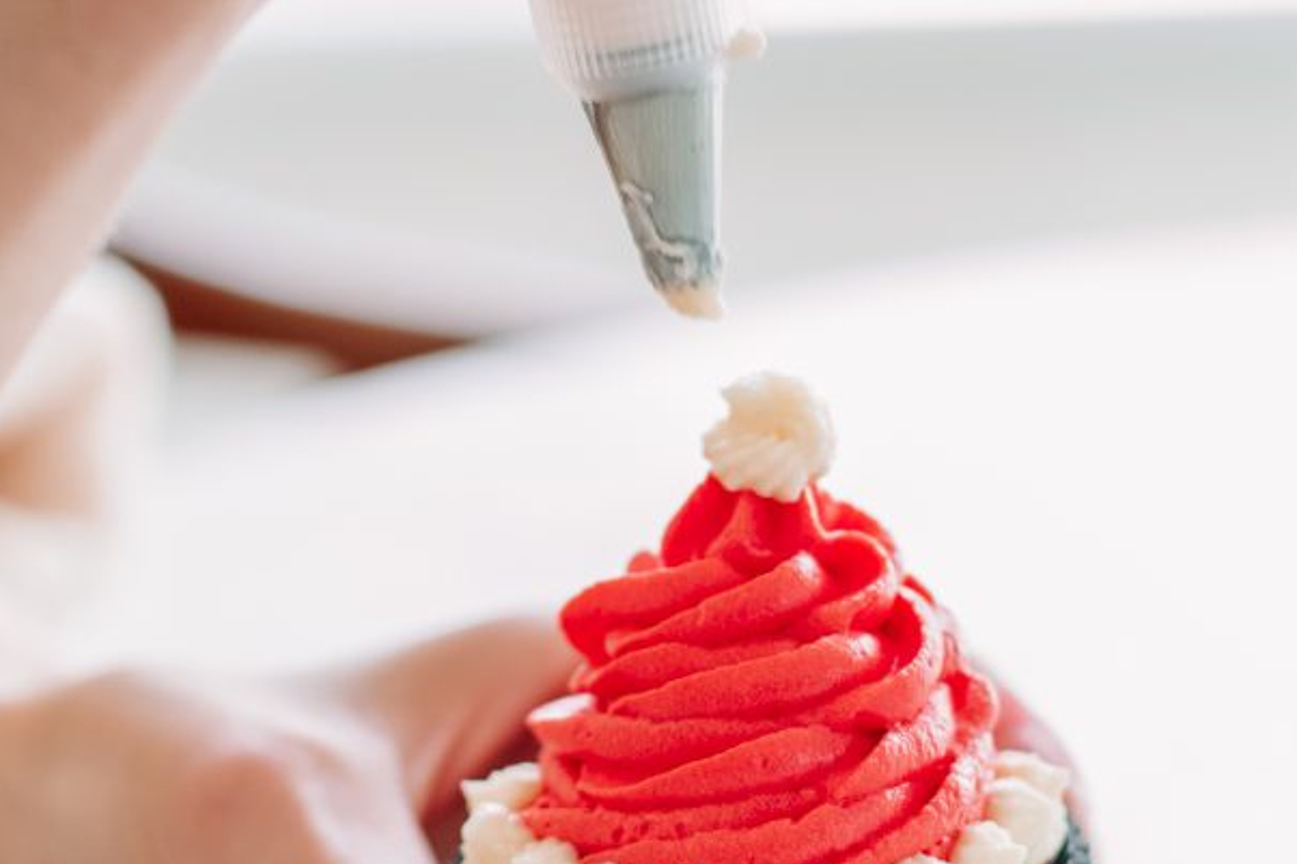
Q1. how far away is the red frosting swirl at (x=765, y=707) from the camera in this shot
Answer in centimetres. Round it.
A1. Roughly 45 centimetres.

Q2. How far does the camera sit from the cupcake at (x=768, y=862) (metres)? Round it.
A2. Roughly 0.44 metres.

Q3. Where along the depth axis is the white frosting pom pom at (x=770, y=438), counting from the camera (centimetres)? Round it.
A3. Roughly 46 centimetres.

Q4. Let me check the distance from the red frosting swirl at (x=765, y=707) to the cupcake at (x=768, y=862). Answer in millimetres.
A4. Roughly 18 millimetres.

